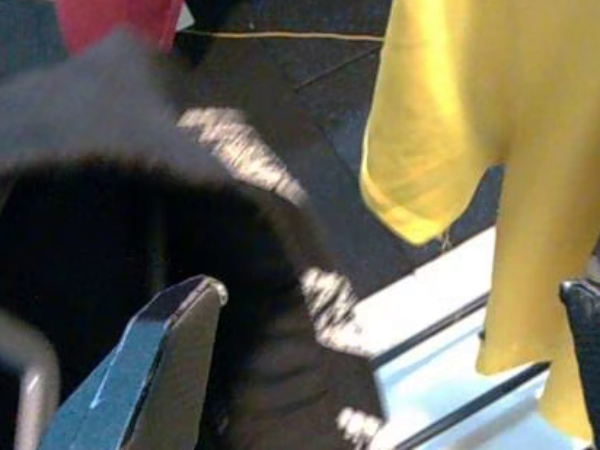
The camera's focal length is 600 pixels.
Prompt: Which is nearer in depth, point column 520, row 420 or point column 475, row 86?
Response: point column 475, row 86

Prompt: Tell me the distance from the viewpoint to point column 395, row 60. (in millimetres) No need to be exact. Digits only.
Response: 333

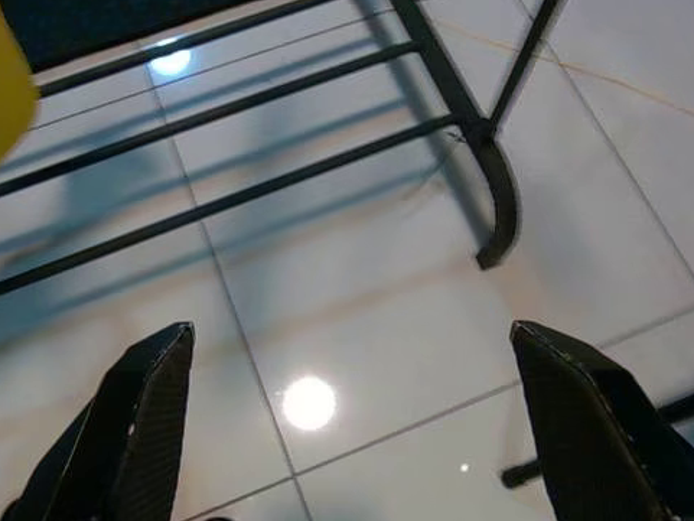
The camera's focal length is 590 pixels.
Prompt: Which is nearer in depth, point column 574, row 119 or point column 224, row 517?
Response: point column 224, row 517

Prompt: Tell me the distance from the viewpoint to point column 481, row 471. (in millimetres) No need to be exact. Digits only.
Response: 652

